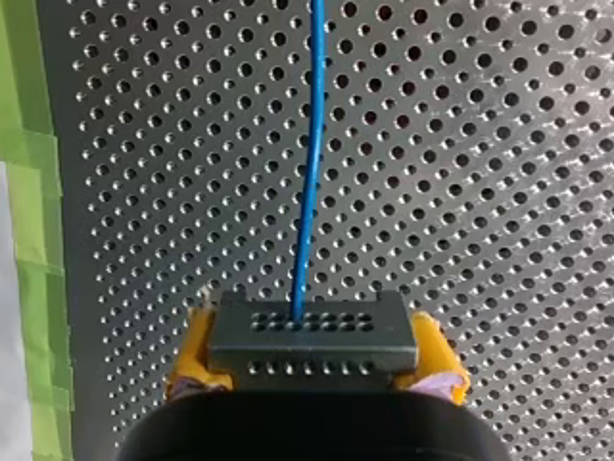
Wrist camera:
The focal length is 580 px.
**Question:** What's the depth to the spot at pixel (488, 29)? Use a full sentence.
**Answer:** The spot at pixel (488, 29) is at a depth of 33.0 cm.

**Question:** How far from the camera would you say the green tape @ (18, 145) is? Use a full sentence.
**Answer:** The camera sees the green tape @ (18, 145) at a depth of 40.8 cm.

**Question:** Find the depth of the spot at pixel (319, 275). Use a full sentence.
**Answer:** From the viewpoint of this photo, the spot at pixel (319, 275) is 42.2 cm away.

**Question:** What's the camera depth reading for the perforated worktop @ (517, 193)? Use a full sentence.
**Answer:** The perforated worktop @ (517, 193) has a depth from the camera of 37.3 cm.

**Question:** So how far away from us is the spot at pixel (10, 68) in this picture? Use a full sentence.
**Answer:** In this image, the depth of the spot at pixel (10, 68) is roughly 38.4 cm.

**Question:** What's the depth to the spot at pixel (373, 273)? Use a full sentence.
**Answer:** From the look of it, the spot at pixel (373, 273) is 41.0 cm from the camera.

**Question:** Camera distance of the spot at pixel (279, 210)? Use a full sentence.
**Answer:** The range from the camera to the spot at pixel (279, 210) is 40.0 cm.

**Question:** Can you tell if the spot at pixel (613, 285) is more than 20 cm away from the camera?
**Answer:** Yes

